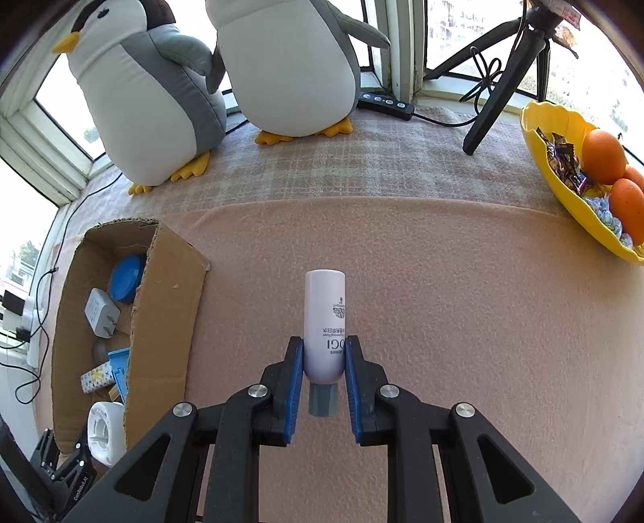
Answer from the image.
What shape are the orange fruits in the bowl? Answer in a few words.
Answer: Round, like balls
How far into the scene is the box @ <161, 322>, counting from the camera, in centimeters? Leave out the unit.
Answer: 13.6
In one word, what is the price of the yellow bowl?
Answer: Unknown
What depth would a depth sensor at the camera report for the white tube @ <325, 322>, in centimeters? Leave out the unit.
Answer: 11.0
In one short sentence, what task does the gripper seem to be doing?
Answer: It seems to be picking up or placing a small white tube on the cloth.
